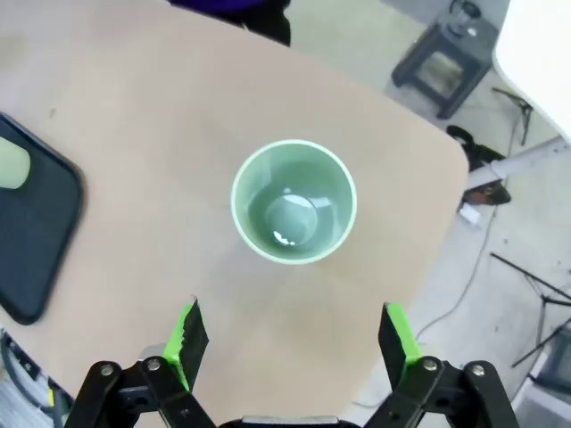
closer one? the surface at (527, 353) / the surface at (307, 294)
surface at (307, 294)
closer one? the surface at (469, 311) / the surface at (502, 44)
surface at (502, 44)
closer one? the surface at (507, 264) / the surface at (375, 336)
surface at (375, 336)
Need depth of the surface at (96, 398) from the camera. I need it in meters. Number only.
0.07
